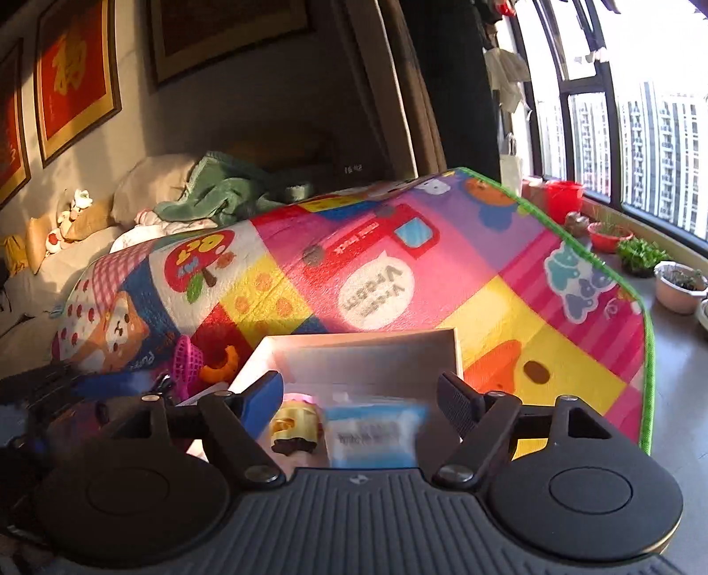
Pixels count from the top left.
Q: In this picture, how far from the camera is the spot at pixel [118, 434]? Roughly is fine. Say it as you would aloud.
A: Six centimetres
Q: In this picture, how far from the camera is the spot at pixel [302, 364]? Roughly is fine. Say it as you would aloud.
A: Thirty-four centimetres
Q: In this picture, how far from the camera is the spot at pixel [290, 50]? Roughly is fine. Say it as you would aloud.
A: Ninety-two centimetres
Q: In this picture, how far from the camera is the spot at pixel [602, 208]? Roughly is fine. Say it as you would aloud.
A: One hundred ninety centimetres
